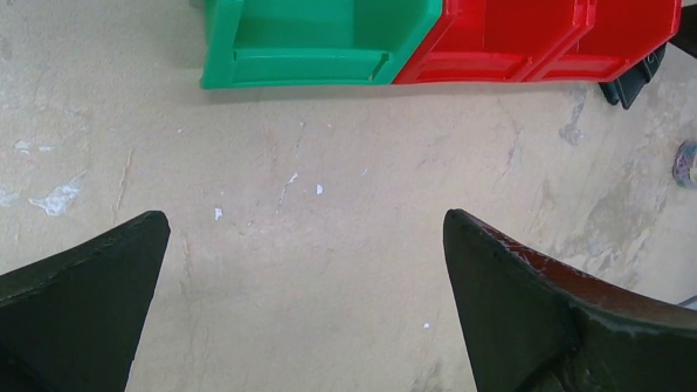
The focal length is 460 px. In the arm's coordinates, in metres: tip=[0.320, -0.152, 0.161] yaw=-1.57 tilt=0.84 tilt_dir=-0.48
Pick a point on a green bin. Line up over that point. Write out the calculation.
Green bin: at (301, 69)
Spot straight below the gripper: (202, 158)
Gap right in the picture ≈ 0.047 m
Gap up in the picture ≈ 0.054 m
Picture right, in the arm's axes = (cos(yaw), sin(yaw)) = (cos(-1.57), sin(-1.57)) = (0.001, -1.000)
Picture up, in the arm's axes = (-sin(yaw), cos(yaw)) = (1.000, 0.001)
Move = gap right × picture right + gap up × picture up = 0.047 × (0.001, -1.000) + 0.054 × (1.000, 0.001) = (0.054, -0.047) m
New position = tip + move = (0.320, -0.152) + (0.054, -0.047) = (0.374, -0.199) m
Distance to move = √(0.054² + (-0.047)²) = 0.072 m
Lined up to begin with (within 0.02 m)? 0.072 ≥ 0.02, so no
